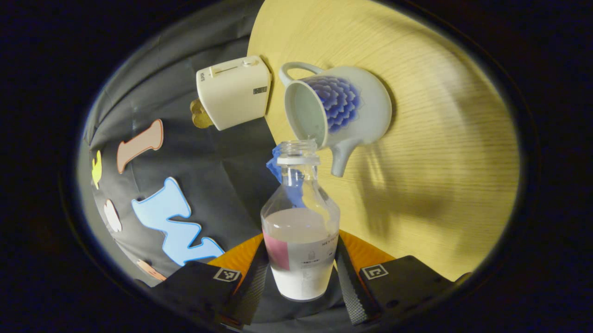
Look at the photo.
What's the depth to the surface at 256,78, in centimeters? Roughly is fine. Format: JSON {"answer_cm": 25}
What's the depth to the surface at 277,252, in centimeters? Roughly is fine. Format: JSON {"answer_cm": 9}
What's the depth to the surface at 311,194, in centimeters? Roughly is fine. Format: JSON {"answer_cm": 10}
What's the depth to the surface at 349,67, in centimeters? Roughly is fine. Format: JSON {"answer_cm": 9}
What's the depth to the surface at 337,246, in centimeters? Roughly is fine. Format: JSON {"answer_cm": 11}
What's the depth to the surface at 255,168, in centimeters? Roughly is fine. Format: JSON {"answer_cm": 50}
